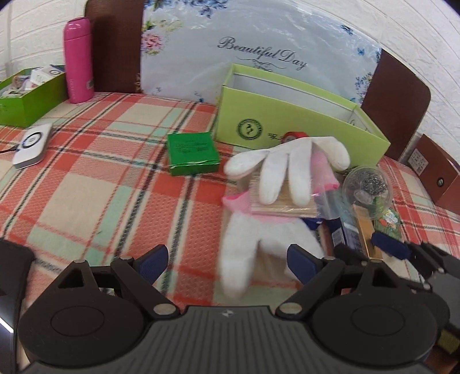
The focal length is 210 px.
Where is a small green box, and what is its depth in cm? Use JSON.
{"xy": [194, 153], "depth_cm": 25.7}
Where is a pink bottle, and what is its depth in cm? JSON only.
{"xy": [75, 68], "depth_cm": 30.2}
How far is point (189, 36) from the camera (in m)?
0.321
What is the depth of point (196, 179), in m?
0.257
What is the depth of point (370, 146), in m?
0.275
